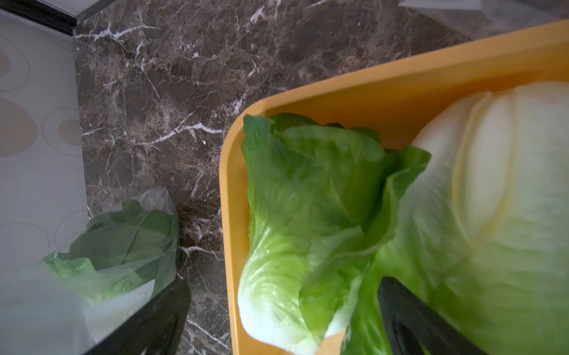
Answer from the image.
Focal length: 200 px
Please estimate how far the yellow tray at pixel x=390, y=98 lies ahead of the gripper tips along its pointing axis. No need to be exact.
Answer:
7 centimeters.
need the TCP aimed at the yellow tray at pixel x=390, y=98, camera frame up or down?
Answer:
Up.
How much left-right adjustment before the fingers are lined up with the yellow tray at pixel x=390, y=98? No need to be exact.
Answer:
7 centimeters right.
